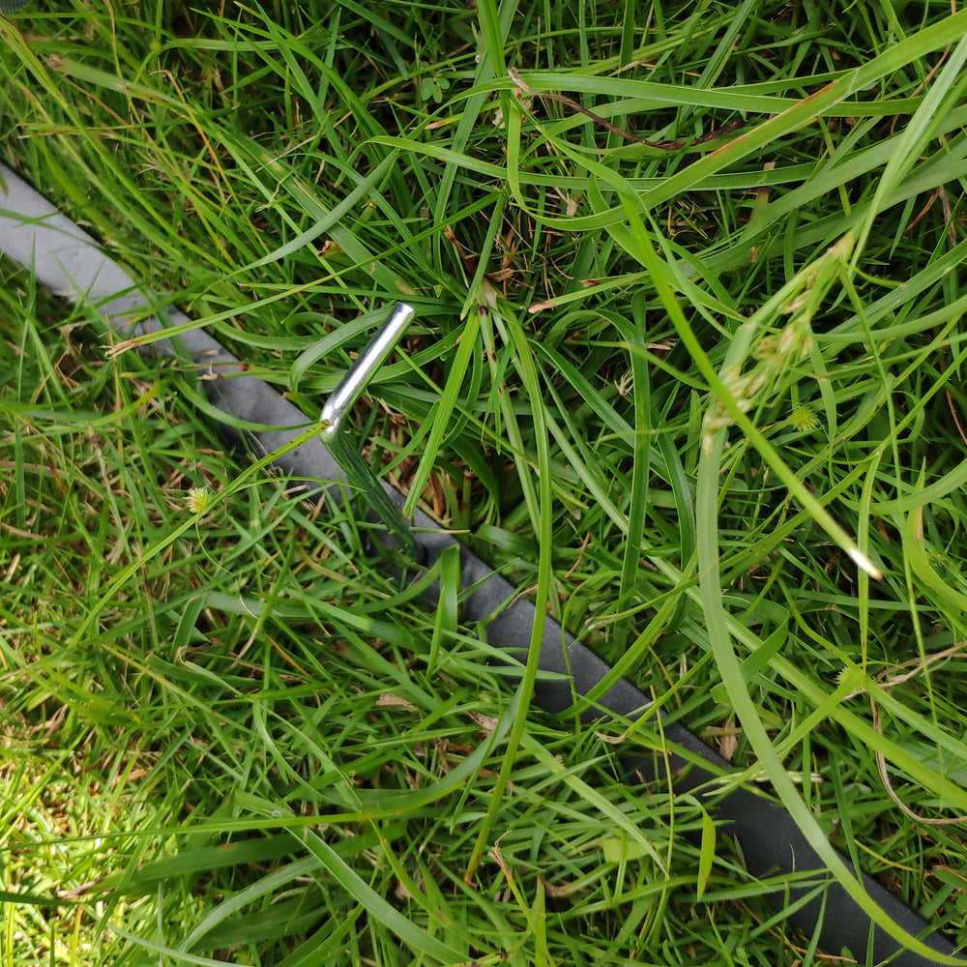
[request] Is the silver metal peg out past 20 cm from the camera? True or false?
[reply] true
[request] How far away does the point at column 17, row 112 sit from the point where this was shot (cm)?
[reply] 47.1
[request] Estimate the real-world distance between the point at column 17, row 112 and the silver metal peg at column 342, row 440. Answer in cm.
[reply] 25.8
[request] camera to the point at column 205, row 632 distance pls
Answer in cm.
[reply] 45.2
